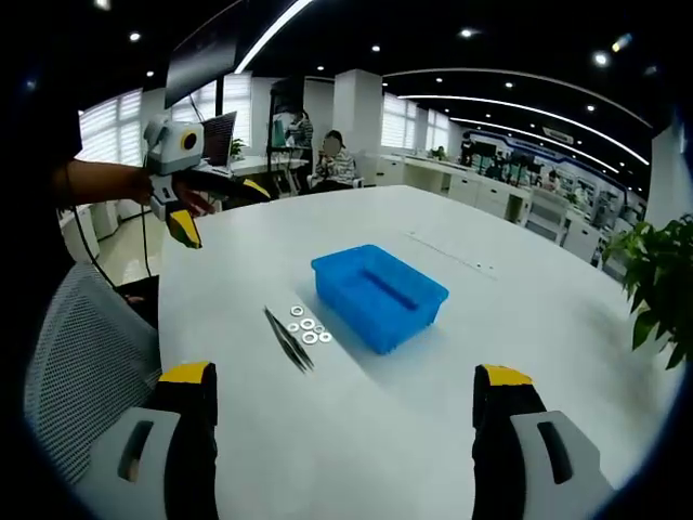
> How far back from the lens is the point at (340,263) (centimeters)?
36.6 cm
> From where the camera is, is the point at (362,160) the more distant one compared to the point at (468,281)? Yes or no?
Yes
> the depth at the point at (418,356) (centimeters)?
25.5 cm
